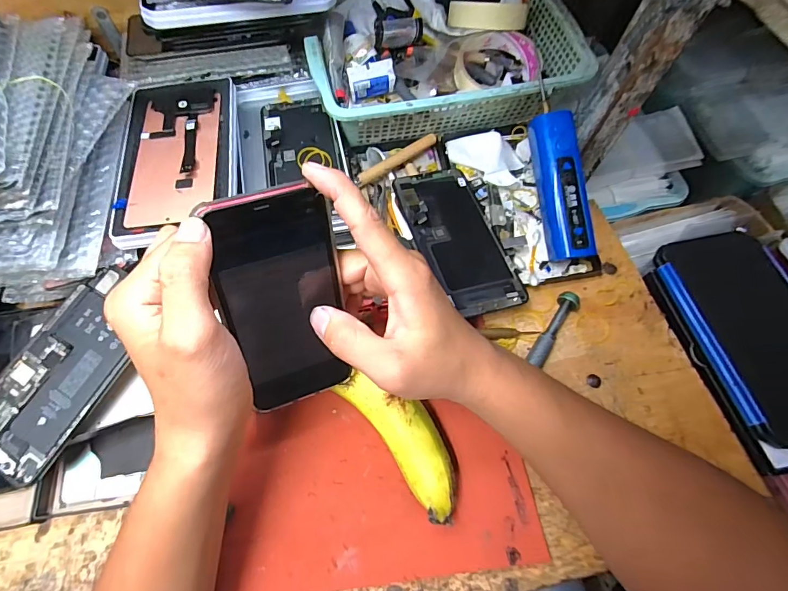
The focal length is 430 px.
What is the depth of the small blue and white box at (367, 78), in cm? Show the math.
Endpoints: (348, 84), (395, 75)
True span: about 5.0 cm
Apparent span = sqrt((395 - 348)^2 + (84 - 75)^2) = 48 px
Distance = focal length * true span / apparent span = 430 * 5.0 / 48 = 44.8 cm
